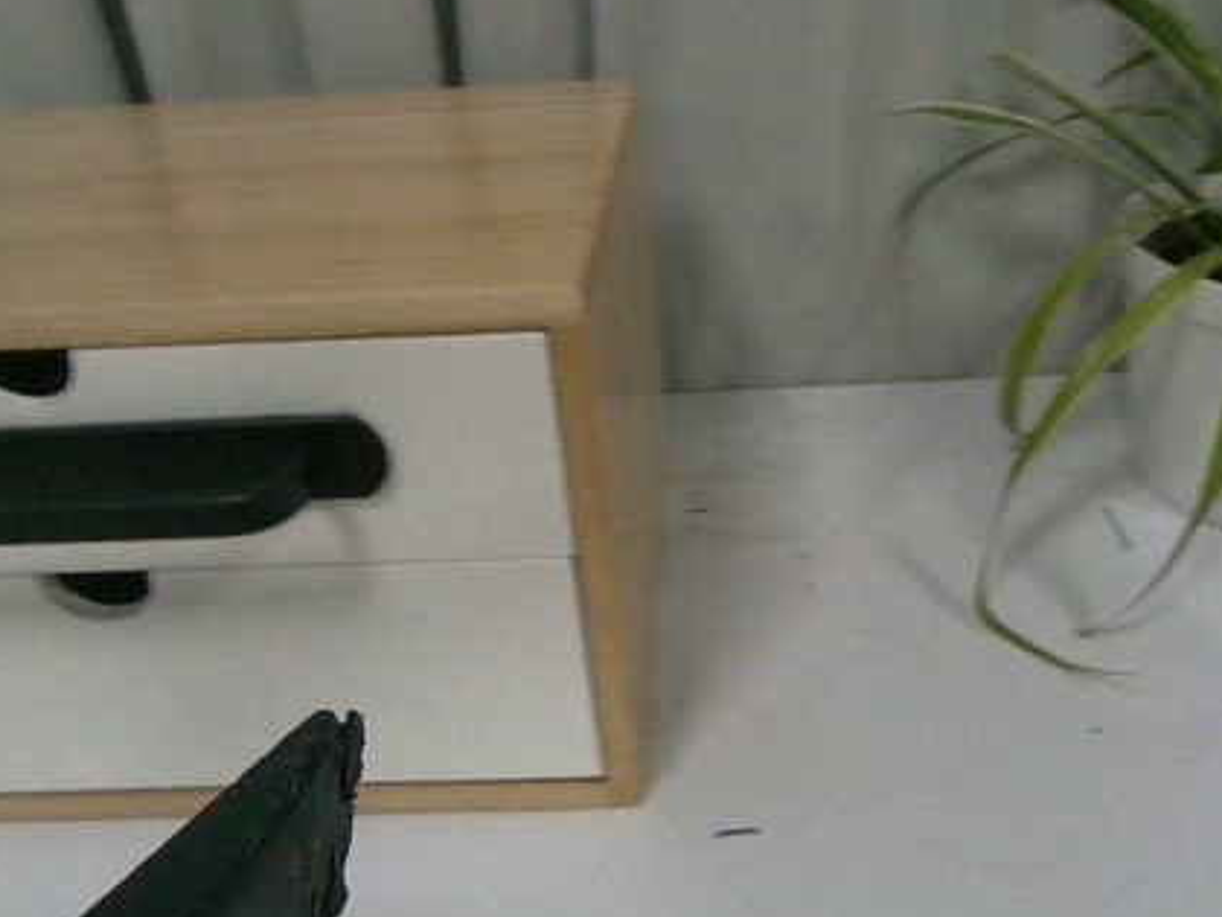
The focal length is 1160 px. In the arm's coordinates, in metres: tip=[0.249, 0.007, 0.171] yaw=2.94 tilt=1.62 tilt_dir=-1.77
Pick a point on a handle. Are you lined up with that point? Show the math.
Handle: pixel (48, 475)
Spot straight below the gripper: below the picture
Offset right in the picture ≈ -0.204 m
Offset up in the picture ≈ 0.222 m
Picture right, in the arm's axes = (cos(yaw), sin(yaw)) = (cos(2.94), sin(2.94)) = (-0.980, 0.200)
Picture up, in the arm's axes = (-sin(yaw), cos(yaw)) = (-0.200, -0.980)
Move = offset right * picture right + offset up * picture up = -0.204 * (-0.980, 0.200) + 0.222 * (-0.200, -0.980) = (0.156, -0.258) m
Goal = tip + move = (0.249, 0.007) + (0.156, -0.258) = (0.405, -0.251) m
Length of the move = sqrt(0.156^2 + (-0.258)^2) = 0.301 m
Lined up (within 0.02 m)? 0.301 >= 0.02, so no
